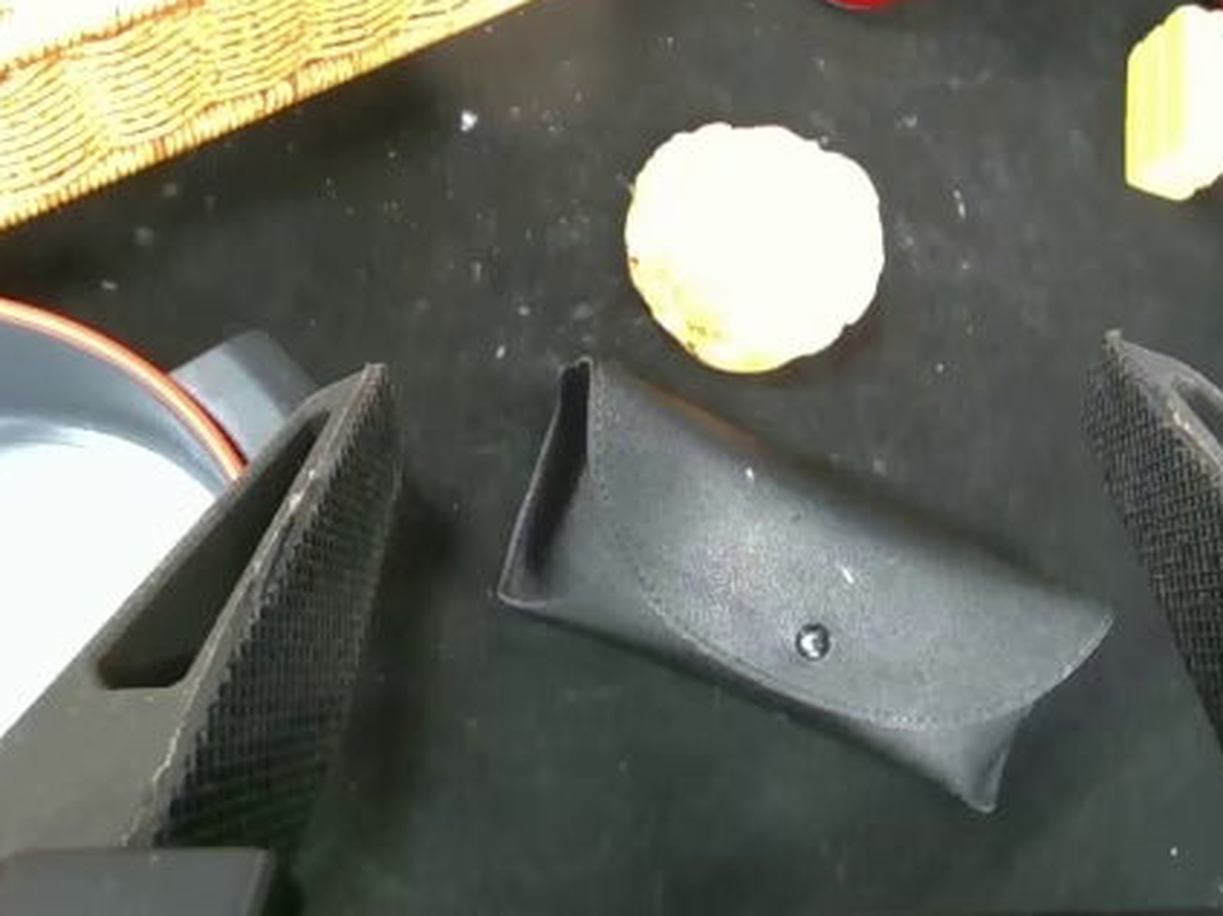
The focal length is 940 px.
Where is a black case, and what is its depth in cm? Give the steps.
Pixel: (805, 608)
Opposite edges: (534, 473), (1039, 696)
Span in pixels = sqrt((1039 - 534)**2 + (696 - 473)**2) = 552 px
True span ~ 15.8 cm
Distance from the camera = focal length * true span / span in pixels = 940 * 15.8 / 552 = 26.9 cm
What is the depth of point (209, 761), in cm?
7.1
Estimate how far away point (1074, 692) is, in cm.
30.2
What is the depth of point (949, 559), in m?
0.265
